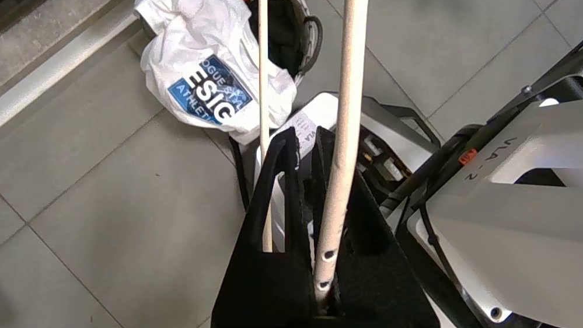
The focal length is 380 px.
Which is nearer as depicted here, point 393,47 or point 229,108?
point 229,108

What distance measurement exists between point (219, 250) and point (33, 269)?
0.573 m

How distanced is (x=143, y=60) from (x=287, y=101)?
0.339 metres

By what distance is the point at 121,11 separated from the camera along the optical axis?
1020 millimetres

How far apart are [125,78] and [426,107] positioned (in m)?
1.011

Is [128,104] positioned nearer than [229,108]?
No

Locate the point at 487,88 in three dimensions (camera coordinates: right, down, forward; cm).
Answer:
(69.9, -27.2, 139.6)

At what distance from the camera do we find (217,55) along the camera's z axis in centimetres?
84.6

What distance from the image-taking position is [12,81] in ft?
2.878

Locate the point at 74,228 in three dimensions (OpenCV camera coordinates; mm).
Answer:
(-677, 201, 1155)

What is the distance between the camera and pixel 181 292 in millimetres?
1237

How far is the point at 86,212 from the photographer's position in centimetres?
115.9

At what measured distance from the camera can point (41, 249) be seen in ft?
3.742

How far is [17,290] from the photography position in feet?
3.714

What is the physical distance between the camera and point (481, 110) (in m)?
1.397

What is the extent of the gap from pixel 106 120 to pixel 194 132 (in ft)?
0.900

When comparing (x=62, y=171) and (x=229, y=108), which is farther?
(x=62, y=171)

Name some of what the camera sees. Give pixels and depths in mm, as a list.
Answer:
- ESIG T-shirt (206, 75): 844 mm
- laundry basket (310, 27): 913 mm
